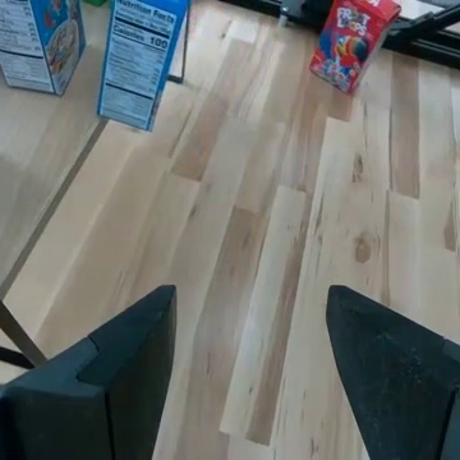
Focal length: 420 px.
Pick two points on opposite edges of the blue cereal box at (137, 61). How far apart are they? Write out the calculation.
Real span ≈ 4.2 cm
Edge pixels: (105, 57), (169, 65)
Apparent span = √((169 - 105)² + (65 - 57)²) = 64 px
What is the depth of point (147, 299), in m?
0.094
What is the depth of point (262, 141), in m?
0.534
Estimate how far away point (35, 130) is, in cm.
30.1
